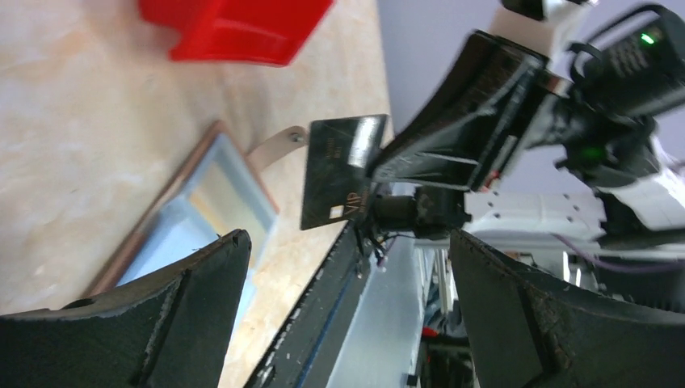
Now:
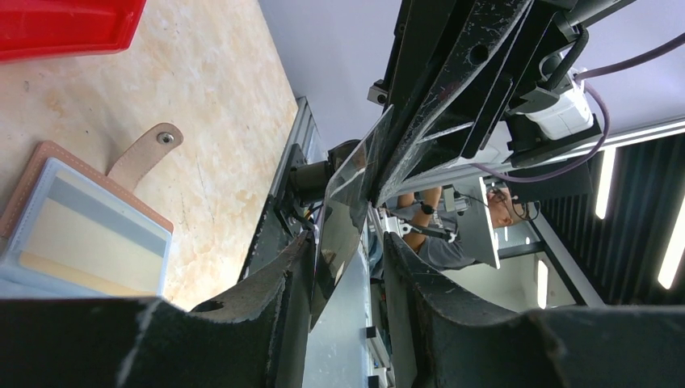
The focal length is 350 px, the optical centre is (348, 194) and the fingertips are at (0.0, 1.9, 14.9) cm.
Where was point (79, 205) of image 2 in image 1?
[228, 172]
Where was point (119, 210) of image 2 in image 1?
[250, 184]
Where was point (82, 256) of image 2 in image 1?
[221, 209]
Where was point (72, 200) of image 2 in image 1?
[225, 167]
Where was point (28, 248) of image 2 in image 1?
[196, 191]
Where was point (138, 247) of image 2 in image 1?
[254, 218]
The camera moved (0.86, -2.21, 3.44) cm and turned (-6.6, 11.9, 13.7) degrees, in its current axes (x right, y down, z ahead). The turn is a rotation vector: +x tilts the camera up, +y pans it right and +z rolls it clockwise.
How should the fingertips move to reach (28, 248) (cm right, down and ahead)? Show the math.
Match in image 1: (196, 191)
Lens distortion: small
Without the rotation = (196, 191) rotated by (6.6, -11.9, -13.7) degrees = (99, 198)
Shift in x = 99 - 28 = 71 px
Pixels from centre = 99 - 348 = -249 px
Depth = (focal length * move right - pixels from centre * move ahead) / shift = (350 * 0.86 - (-249) * 3.44) / 71 = (301 - (-856.56)) / 71 = 1157.56 / 71 = 16.3 cm
Right of the camera ~ -15.1 cm
Down from the camera ~ 2.6 cm
From the fingertips = (right, down, depth) - fingertips = (-15.1, 2.6, 16.3) - (0.0, 1.9, 14.9) = (-15.1, 0.7, 1.4) cm
Would the fingertips close on that exact spot? no
